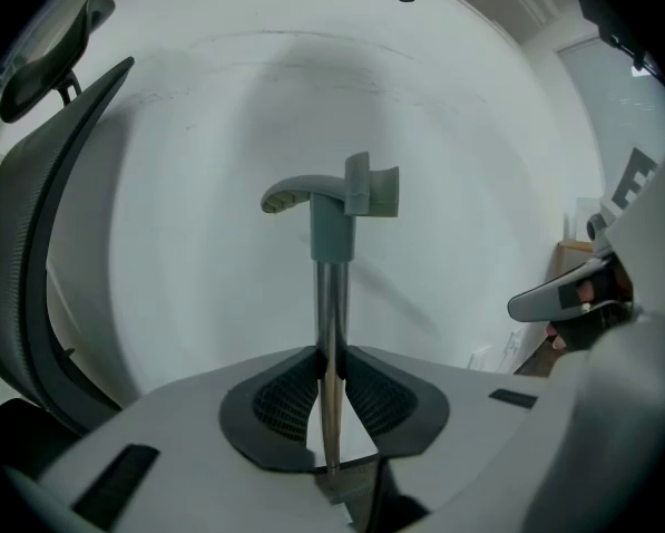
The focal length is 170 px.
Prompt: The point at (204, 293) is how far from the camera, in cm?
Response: 17.2 centimetres

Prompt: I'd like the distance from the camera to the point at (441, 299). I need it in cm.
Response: 25.5 centimetres

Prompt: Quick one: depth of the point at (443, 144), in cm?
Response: 21.4 centimetres

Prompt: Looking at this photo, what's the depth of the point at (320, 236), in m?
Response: 0.089 metres

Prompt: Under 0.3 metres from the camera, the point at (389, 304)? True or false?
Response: True

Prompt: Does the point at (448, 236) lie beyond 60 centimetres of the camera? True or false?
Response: False

